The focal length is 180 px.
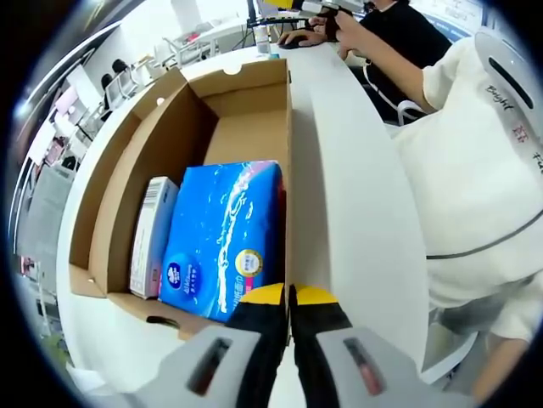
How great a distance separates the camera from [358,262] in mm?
165

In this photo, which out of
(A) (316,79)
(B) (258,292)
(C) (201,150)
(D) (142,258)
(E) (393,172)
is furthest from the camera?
(A) (316,79)

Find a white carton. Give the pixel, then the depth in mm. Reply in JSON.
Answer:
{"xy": [151, 234], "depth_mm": 130}

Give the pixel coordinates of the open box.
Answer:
(127, 161)

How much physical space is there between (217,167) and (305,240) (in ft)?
0.369

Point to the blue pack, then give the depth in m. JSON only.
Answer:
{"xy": [222, 234], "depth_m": 0.128}

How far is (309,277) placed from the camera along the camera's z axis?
16.5 cm

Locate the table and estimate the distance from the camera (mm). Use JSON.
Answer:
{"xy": [356, 204], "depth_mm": 190}

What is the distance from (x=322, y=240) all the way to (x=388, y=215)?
0.272 feet

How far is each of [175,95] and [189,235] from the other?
19.9 cm

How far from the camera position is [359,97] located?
27.2 centimetres

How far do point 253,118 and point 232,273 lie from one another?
9.26 inches

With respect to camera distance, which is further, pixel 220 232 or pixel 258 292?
pixel 220 232

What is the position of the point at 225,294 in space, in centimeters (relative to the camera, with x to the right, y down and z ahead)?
(-4.1, 6.1, 11.0)

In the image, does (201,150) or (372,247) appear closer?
(372,247)

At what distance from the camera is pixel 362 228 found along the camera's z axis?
0.178 meters

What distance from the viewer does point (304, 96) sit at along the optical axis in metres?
0.280

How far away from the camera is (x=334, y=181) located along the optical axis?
20.4cm

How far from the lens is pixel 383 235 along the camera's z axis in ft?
0.565

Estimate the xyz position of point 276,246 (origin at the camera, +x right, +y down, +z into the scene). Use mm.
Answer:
(-6, 30, 138)

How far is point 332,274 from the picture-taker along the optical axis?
163mm
